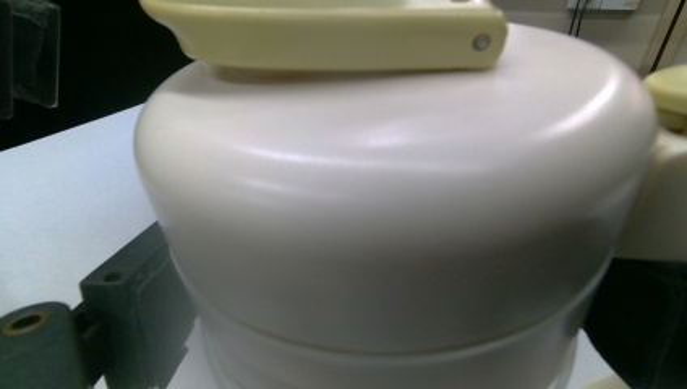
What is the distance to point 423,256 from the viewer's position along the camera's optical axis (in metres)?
0.04

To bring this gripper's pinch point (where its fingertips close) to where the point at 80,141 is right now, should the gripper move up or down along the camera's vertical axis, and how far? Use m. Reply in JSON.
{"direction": "up", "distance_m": 0.054}

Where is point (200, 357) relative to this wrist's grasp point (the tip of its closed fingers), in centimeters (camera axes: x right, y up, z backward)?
(-6.4, -5.7, -2.4)

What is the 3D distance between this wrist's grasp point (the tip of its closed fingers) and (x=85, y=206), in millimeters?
218

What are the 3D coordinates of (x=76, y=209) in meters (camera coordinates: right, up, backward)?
(-0.177, -0.011, -0.232)

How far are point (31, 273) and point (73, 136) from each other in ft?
0.64

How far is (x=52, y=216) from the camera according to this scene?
228 mm

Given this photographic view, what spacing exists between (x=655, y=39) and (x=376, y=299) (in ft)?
4.46

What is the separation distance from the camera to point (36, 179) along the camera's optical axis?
10.66 inches

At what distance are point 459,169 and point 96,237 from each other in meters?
0.23

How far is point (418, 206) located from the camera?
0.128 ft

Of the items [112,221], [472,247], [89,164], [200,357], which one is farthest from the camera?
[89,164]

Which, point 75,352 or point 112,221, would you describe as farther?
point 112,221

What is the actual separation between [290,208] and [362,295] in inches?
0.55

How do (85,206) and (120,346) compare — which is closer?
(120,346)

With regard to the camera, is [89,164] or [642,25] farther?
[642,25]

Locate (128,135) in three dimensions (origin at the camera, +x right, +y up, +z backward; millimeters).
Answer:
(-198, 54, -323)

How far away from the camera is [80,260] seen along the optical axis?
0.629 ft

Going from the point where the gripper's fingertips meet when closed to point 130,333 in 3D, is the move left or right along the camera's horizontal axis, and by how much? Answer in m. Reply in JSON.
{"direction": "left", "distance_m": 0.045}

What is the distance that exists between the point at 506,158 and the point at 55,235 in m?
0.26

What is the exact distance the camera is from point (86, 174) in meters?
0.27

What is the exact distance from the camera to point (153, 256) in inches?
2.62

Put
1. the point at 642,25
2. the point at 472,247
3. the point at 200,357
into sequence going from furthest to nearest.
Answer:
the point at 642,25 → the point at 200,357 → the point at 472,247

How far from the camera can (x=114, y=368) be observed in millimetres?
63

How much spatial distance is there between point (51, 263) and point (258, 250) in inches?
8.44

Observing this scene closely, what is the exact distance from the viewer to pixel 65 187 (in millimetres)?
257

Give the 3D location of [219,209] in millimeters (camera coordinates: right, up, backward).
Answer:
(-15, -2, -43)
